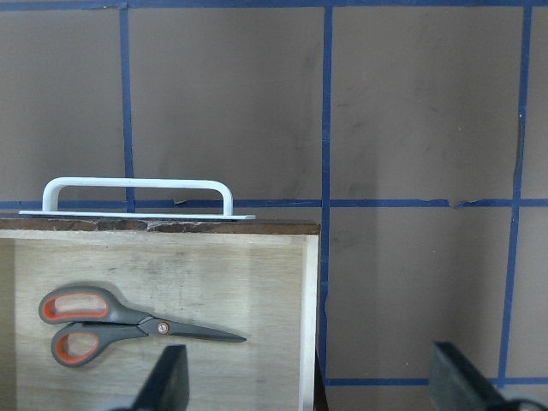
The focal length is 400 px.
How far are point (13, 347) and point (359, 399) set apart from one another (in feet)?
1.351

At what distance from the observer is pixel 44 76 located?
1.565 ft

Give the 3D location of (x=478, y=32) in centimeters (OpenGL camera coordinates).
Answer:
(23.8, 20.3, -47.0)

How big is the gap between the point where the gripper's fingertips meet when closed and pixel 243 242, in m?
0.233

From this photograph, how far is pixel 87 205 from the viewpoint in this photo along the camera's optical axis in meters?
0.496

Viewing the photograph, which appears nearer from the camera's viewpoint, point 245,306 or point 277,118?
point 245,306

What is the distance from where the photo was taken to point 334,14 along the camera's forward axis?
46.8 centimetres

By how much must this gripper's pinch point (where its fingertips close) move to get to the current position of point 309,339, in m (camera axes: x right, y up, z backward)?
(0.017, -0.062, -0.195)

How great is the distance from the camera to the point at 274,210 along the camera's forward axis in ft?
1.628

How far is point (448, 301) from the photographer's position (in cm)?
51.0

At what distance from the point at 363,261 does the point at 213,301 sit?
20.9cm

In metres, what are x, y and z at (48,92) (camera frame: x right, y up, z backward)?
(-0.280, 0.135, -0.479)

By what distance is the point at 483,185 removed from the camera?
492mm

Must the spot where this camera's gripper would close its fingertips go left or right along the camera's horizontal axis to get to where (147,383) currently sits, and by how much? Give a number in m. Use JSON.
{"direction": "left", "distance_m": 0.050}

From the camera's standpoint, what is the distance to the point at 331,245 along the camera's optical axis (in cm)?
50.1

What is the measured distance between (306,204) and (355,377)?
240mm

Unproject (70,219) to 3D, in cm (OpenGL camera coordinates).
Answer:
(-16.9, -1.4, -32.1)

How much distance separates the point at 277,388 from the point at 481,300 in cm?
29.4

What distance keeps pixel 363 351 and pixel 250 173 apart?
0.902ft

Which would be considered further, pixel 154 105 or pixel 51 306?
pixel 154 105

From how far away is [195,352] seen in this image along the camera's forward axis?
0.388m

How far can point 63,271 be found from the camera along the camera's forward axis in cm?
38.6

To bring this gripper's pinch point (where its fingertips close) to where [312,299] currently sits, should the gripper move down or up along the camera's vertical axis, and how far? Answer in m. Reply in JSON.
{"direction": "down", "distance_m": 0.023}

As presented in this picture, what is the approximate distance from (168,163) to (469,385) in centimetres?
43.4

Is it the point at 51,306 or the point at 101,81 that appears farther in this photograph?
the point at 101,81
